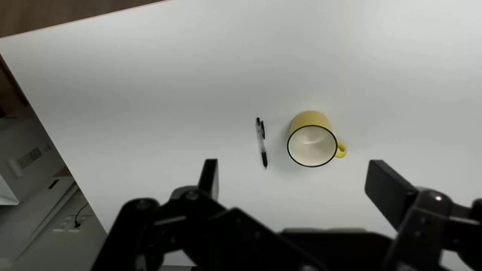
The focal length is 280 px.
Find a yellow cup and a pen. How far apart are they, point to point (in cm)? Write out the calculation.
Yellow cup: at (313, 145), depth ≈ 61.2 cm
Pen: at (260, 123), depth ≈ 63.2 cm
Gap across the image ≈ 12.7 cm
Depth gap = 63.2 - 61.2 = 2.0 cm
Total distance = sqrt(gap across the image^2 + depth gap^2) = sqrt(12.7^2 + 2.0^2) = 12.9 cm
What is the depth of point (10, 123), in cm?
127.2
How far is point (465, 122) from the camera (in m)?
0.56
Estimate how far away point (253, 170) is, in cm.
70.9
